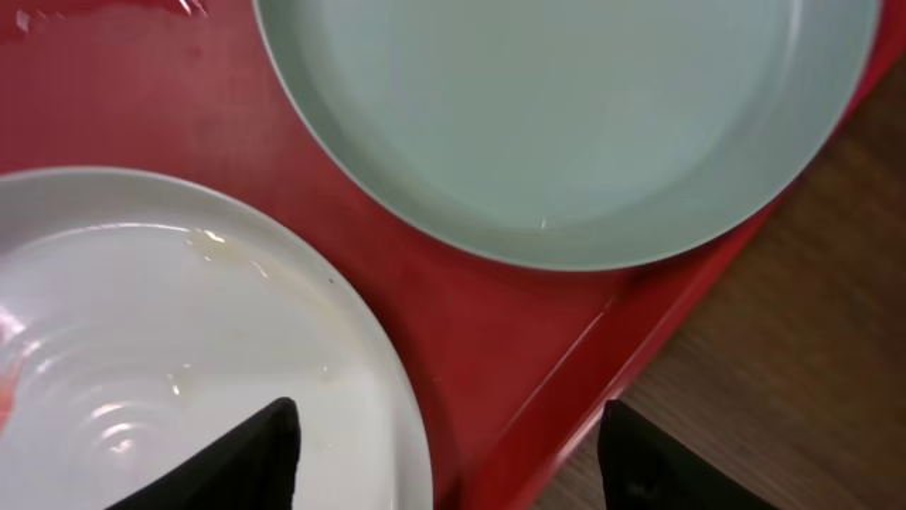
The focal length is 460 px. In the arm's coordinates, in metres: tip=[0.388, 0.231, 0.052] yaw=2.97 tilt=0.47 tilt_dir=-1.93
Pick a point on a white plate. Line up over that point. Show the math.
White plate: at (180, 316)
Spot straight below the gripper: (433, 365)
Offset right in the picture ≈ -0.079 m
Offset up in the picture ≈ 0.016 m
Picture right, in the arm's axes = (cos(yaw), sin(yaw)) = (cos(2.97), sin(2.97)) = (-0.985, 0.171)
Picture up, in the arm's axes = (-sin(yaw), cos(yaw)) = (-0.171, -0.985)
Move = offset right × picture right + offset up × picture up = -0.079 × (-0.985, 0.171) + 0.016 × (-0.171, -0.985) = (0.075, -0.029) m
Target = tip + move = (0.388, 0.231) + (0.075, -0.029) = (0.463, 0.202) m
Length of the move = √(0.075² + (-0.029)²) = 0.080 m
Already lined up (within 0.02 m)? 0.080 ≥ 0.02, so no
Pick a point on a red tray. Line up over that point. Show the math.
Red tray: at (139, 89)
Spot straight below the gripper: (433, 365)
Offset right in the picture ≈ -0.094 m
Offset up in the picture ≈ 0.088 m
Picture right, in the arm's axes = (cos(yaw), sin(yaw)) = (cos(2.97), sin(2.97)) = (-0.985, 0.171)
Picture up, in the arm's axes = (-sin(yaw), cos(yaw)) = (-0.171, -0.985)
Move = offset right × picture right + offset up × picture up = -0.094 × (-0.985, 0.171) + 0.088 × (-0.171, -0.985) = (0.078, -0.103) m
Target = tip + move = (0.388, 0.231) + (0.078, -0.103) = (0.466, 0.128) m
Length of the move = √(0.078² + (-0.103)²) = 0.129 m
Already lined up (within 0.02 m)? 0.129 ≥ 0.02, so no
